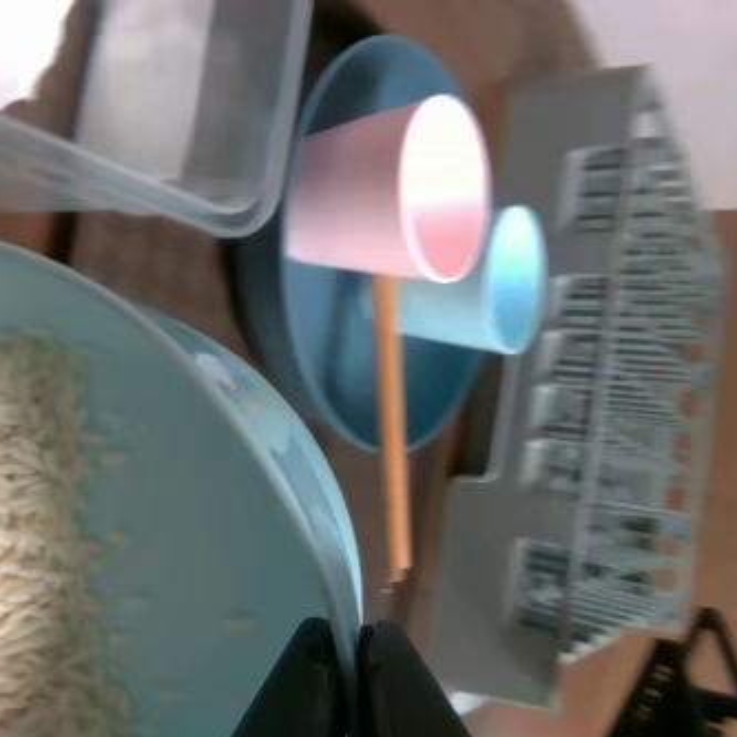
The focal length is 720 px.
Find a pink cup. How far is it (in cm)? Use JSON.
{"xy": [388, 200], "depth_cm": 27.9}
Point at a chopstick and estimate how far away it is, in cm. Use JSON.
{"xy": [388, 395], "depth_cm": 35.7}
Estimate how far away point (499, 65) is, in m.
0.542
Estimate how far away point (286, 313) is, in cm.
29.0
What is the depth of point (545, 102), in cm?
54.1
